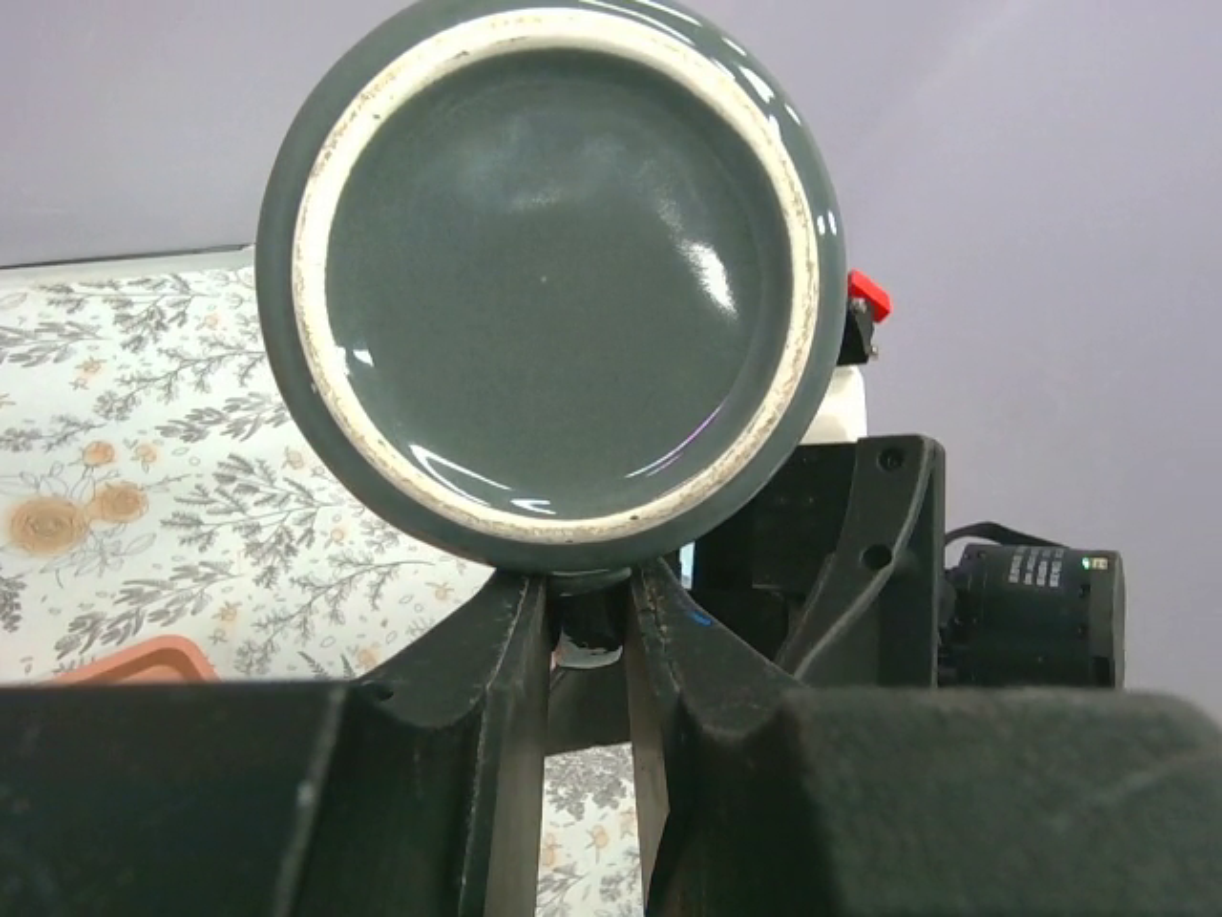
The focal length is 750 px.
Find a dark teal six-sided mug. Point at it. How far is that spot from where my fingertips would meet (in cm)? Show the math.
Where the fingertips would meet: at (589, 556), depth ~ 14.9 cm
Dark teal six-sided mug: at (548, 253), depth ~ 9.9 cm
Forward = object depth - fingertip depth = 9.9 - 14.9 = -5.0 cm
Right of the fingertips ~ -0.5 cm
Down from the fingertips ~ -4.6 cm
Distance = sqrt(forward**2 + right**2 + down**2) = sqrt((-5.0)**2 + (-0.5)**2 + (-4.6)**2) = 6.8 cm
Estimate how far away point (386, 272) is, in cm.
9.7
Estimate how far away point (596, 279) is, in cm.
10.0
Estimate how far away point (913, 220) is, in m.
0.59
